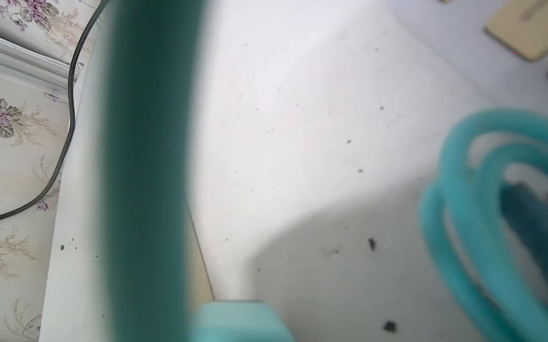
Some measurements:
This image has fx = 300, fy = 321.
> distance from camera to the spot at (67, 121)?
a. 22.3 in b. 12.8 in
a
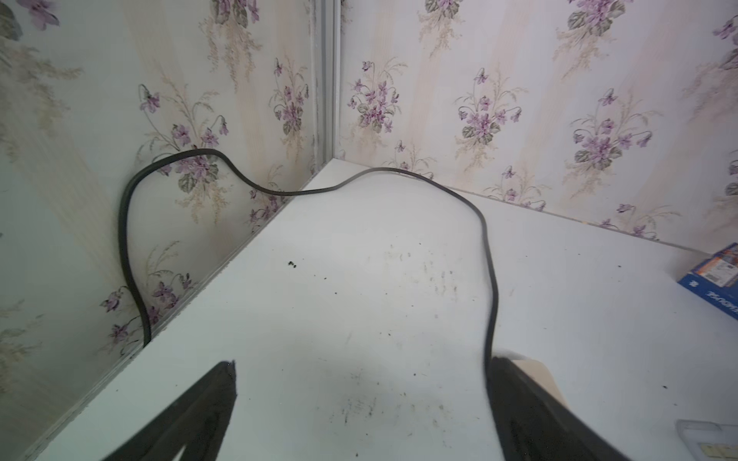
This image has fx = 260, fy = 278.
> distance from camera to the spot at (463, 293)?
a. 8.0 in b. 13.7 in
b
